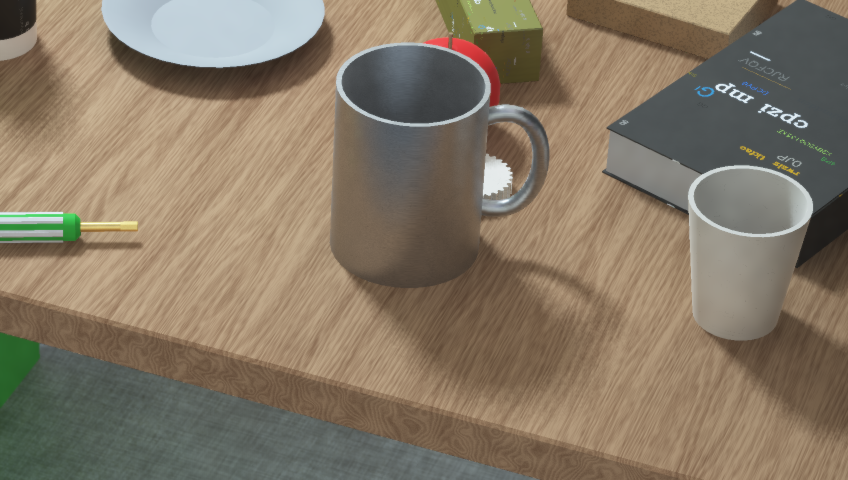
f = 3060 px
What is the Euclidean distance between the mug at (x=417, y=171) and the cup at (x=744, y=247)?
A. 0.28 m
B. 0.18 m
C. 0.43 m
Answer:
B.
What's the depth of the cup at (x=744, y=247) in this frame?
A. 0.62 m
B. 2.72 m
C. 1.02 m
D. 1.66 m
Answer:
D.
Let me know the depth of the mug at (x=417, y=171).
A. 4.02 m
B. 1.10 m
C. 2.61 m
D. 1.69 m
Answer:
D.
